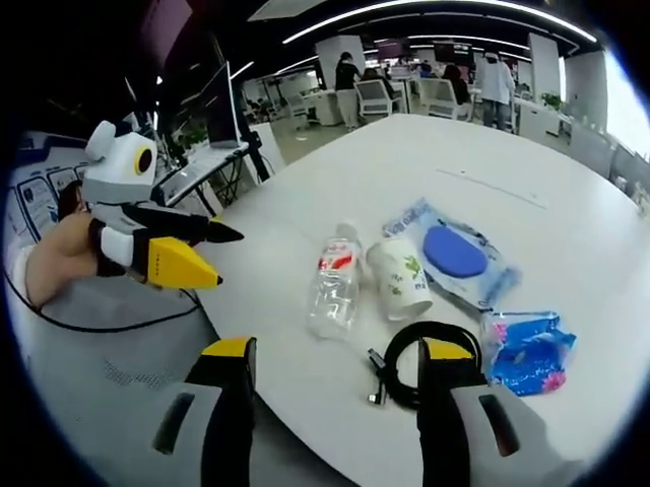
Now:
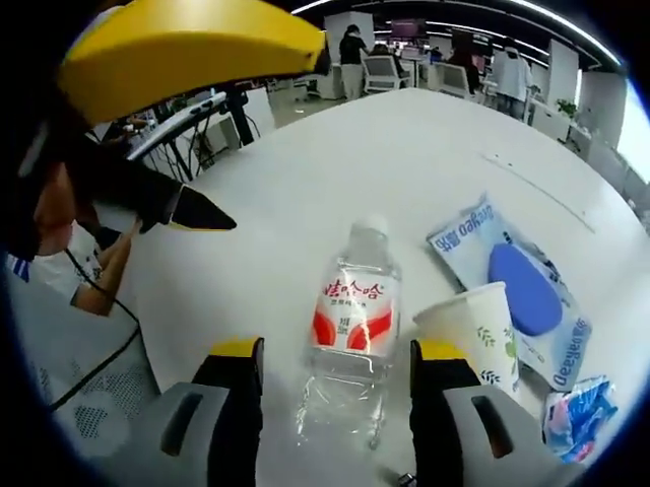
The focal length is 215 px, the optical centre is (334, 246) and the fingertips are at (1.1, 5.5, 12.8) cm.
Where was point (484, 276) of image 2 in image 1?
[421, 247]
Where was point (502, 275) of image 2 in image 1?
[432, 245]
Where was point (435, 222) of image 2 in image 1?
[388, 218]
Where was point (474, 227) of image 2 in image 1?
[415, 219]
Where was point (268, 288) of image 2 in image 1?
[286, 267]
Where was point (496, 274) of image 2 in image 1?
[428, 245]
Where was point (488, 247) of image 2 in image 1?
[425, 229]
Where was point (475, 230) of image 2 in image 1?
[416, 220]
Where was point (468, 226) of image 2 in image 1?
[410, 218]
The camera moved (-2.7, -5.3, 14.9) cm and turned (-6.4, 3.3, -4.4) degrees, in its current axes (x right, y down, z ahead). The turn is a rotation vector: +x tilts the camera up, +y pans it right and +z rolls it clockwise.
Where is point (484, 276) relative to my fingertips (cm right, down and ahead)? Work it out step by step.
Match in image 1: (421, 247)
Lens distortion: too large to triangulate
Estimated depth ≈ 16.0 cm
Right of the camera ≈ 13.8 cm
Down from the camera ≈ 2.7 cm
From the fingertips = (right, down, depth) − fingertips = (13.8, 2.7, 16.0) − (1.1, 5.5, 12.8) = (12.7, -2.8, 3.2) cm
Between the fingers? no
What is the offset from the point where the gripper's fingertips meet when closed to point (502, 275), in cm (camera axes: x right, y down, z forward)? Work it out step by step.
Match in image 1: (432, 245)
Lens distortion: too large to triangulate
Estimated depth ≈ 15.3 cm
Right of the camera ≈ 15.6 cm
Down from the camera ≈ 2.7 cm
From the fingertips = (right, down, depth) − fingertips = (15.6, 2.7, 15.3) − (1.1, 5.5, 12.8) = (14.5, -2.8, 2.5) cm
Between the fingers? no
